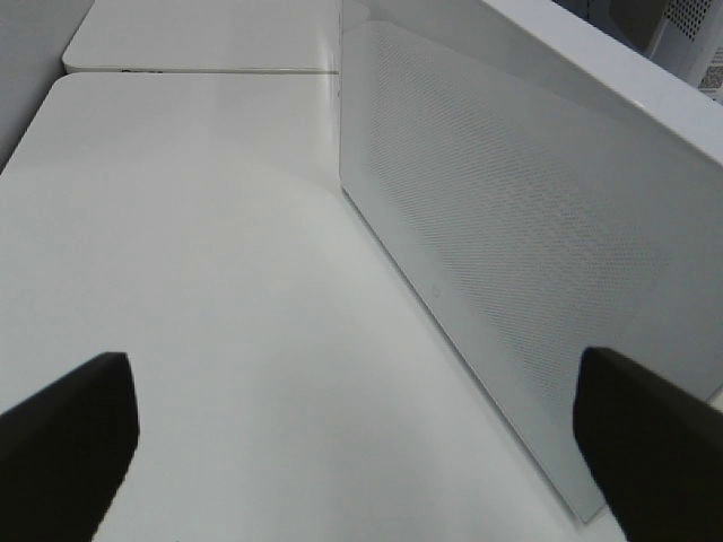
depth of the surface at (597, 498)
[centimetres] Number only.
30.2
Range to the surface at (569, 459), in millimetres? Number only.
316
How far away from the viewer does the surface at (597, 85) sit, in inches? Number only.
8.5
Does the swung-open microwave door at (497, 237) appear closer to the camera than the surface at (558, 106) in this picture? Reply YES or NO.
NO
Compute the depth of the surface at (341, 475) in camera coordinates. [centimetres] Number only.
34.4
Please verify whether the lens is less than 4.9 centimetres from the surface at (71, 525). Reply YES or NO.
NO
